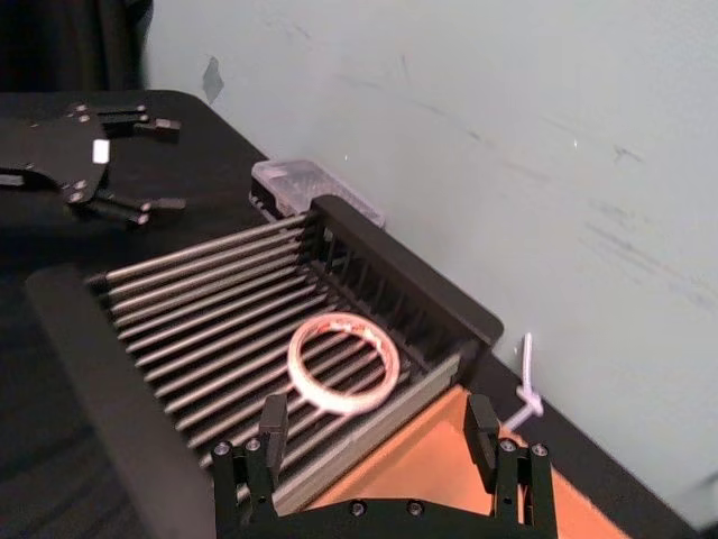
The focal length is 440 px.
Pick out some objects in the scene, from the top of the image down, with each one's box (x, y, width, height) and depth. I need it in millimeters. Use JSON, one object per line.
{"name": "clear plastic box", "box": [251, 159, 134, 69], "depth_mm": 510}
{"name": "black dish rack", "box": [28, 197, 475, 341], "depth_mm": 348}
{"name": "pink tape roll", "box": [287, 312, 112, 102], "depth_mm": 329}

